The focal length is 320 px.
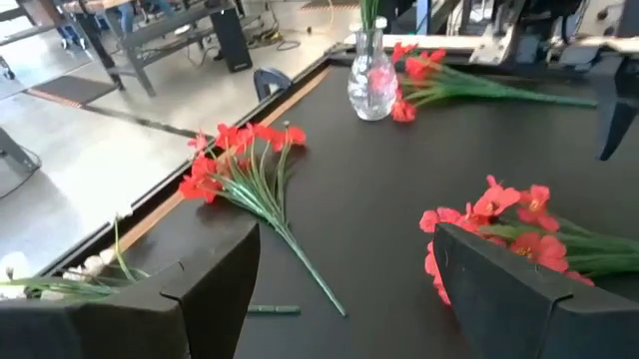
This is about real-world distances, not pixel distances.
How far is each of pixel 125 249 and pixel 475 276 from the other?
1.311ft

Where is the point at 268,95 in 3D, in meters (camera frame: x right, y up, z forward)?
(-0.109, 0.178, 0.658)

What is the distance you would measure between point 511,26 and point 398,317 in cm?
48.4

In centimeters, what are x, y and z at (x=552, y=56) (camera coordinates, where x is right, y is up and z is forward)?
(36.2, 19.8, 50.1)

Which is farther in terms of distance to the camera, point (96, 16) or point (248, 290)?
point (96, 16)

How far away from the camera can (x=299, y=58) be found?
3353mm

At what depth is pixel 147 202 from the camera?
41.6cm

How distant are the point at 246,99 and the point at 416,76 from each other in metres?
2.628

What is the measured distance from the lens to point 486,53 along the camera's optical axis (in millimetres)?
559

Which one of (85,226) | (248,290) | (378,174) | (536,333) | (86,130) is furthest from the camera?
(86,130)

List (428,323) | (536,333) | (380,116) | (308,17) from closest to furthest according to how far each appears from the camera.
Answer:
(536,333)
(428,323)
(380,116)
(308,17)

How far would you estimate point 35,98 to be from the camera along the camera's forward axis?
4.088 meters

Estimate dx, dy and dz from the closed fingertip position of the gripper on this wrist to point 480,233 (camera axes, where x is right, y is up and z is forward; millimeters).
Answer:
(120, -23, 154)

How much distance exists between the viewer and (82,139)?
297.7cm

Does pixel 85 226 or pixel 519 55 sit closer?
pixel 519 55

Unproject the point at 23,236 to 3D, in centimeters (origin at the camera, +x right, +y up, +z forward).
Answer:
(-188.2, -34.4, 202.3)

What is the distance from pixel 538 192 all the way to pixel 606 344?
23.5 centimetres

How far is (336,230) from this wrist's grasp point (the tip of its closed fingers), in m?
0.236

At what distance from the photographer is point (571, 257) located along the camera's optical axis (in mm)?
249

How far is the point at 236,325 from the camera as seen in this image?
84 millimetres

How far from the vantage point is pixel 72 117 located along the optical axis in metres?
3.412

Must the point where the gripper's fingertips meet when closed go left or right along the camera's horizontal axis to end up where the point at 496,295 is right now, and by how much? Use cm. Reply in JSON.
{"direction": "right", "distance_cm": 3.0}

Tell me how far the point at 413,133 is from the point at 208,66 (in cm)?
387.9

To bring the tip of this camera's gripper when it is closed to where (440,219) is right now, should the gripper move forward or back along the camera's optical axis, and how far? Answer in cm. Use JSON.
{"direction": "forward", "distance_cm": 12.3}

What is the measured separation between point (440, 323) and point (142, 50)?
13.802ft

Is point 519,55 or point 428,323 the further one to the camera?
point 519,55

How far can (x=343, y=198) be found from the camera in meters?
0.378
